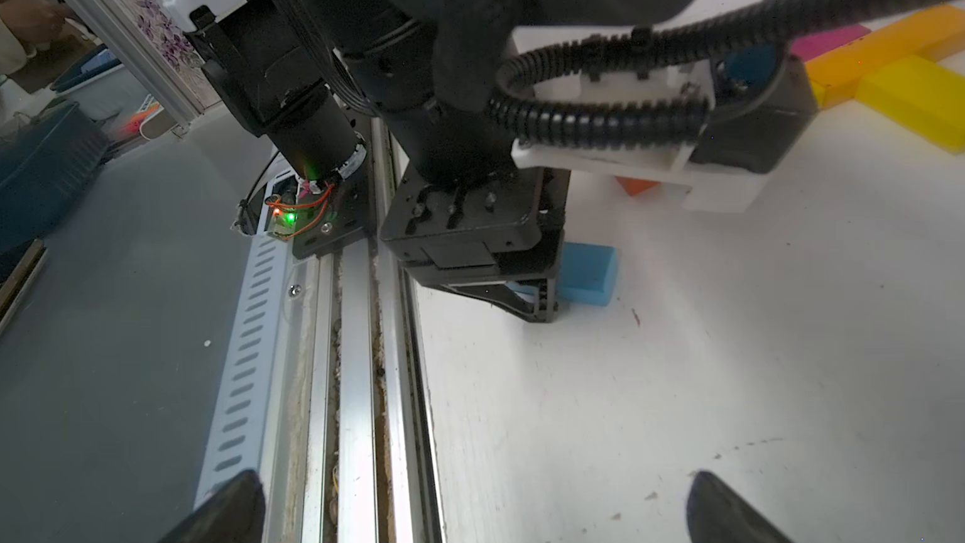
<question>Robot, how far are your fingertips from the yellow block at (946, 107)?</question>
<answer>approx 29.7 cm</answer>
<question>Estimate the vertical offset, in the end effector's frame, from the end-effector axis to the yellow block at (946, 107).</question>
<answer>5.4 cm up</answer>
